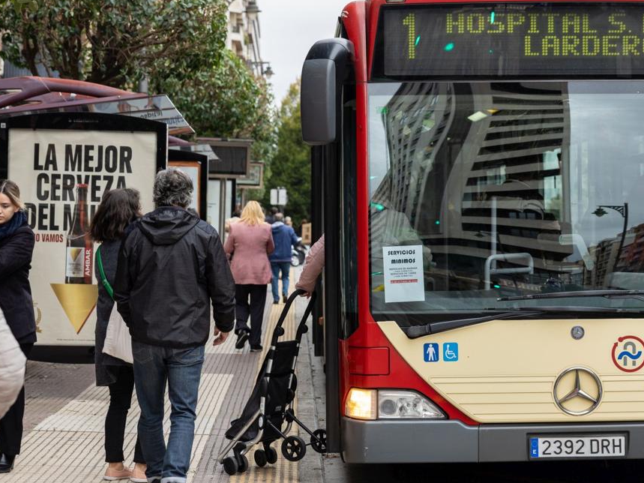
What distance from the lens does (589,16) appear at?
6341mm

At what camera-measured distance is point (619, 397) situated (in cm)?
616

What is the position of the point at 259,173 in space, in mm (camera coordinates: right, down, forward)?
(-1757, -1896, 32093)

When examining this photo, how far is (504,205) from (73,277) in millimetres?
5419

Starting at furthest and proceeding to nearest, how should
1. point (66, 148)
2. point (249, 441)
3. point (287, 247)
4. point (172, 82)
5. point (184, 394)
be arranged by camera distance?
point (172, 82) → point (287, 247) → point (66, 148) → point (249, 441) → point (184, 394)

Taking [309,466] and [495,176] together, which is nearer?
[495,176]

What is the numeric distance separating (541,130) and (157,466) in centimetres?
278

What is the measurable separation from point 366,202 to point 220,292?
3.05 feet

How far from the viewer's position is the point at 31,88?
12.2 meters

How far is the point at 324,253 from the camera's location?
6.56 metres

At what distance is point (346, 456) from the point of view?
20.5 ft

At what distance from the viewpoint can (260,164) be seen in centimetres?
3129

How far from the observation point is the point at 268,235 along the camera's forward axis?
1441 cm

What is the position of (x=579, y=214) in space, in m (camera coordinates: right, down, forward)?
(1.39, -0.15, 6.14)

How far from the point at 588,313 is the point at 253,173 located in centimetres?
2623

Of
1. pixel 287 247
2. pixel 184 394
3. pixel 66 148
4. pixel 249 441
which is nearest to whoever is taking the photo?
pixel 184 394

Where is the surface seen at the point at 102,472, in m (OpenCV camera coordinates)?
(-1.34, 1.41, 7.06)

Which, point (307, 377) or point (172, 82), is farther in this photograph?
point (172, 82)

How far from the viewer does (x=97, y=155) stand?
10.5 meters

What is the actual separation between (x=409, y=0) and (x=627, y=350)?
2255mm

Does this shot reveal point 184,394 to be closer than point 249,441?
Yes

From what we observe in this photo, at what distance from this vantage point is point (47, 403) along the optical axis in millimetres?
9799

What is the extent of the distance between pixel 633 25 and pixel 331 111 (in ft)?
6.00
